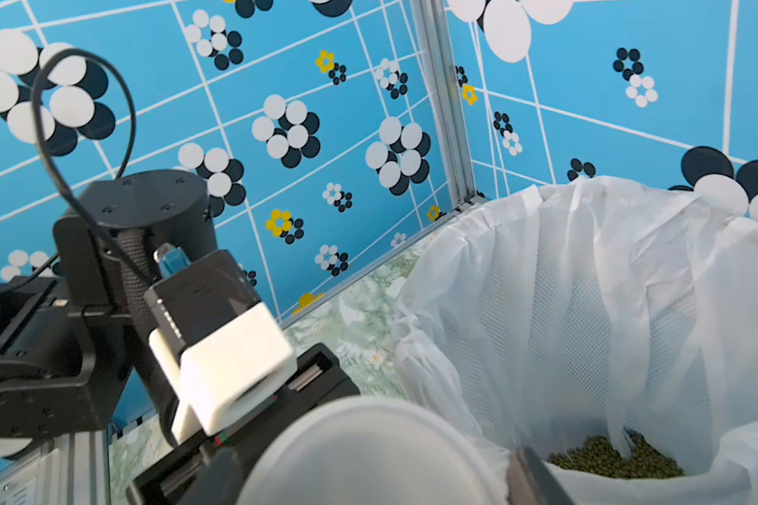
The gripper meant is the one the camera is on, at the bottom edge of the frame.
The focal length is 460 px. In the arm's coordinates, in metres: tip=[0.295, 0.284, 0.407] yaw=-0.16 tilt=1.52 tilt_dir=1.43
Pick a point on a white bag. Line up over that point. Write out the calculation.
White bag: at (599, 305)
Where the gripper would land: (362, 476)
Error right in the image: about 0.154 m
Error up in the image: about 0.254 m
Image right, in the arm's axes = (cos(yaw), sin(yaw)) = (cos(-0.16), sin(-0.16)) = (0.987, -0.159)
Image up, in the arm's axes = (-sin(yaw), cos(yaw)) = (0.159, 0.987)
Move = error right * image right + error up * image up = 0.154 * (0.987, -0.159) + 0.254 * (0.159, 0.987) = (0.192, 0.226) m
Target = tip + move = (0.295, 0.284) + (0.192, 0.226) = (0.487, 0.510) m
Distance to move = sqrt(0.192^2 + 0.226^2) = 0.297 m
Lined up before the move (within 0.02 m)? 0.297 >= 0.02, so no
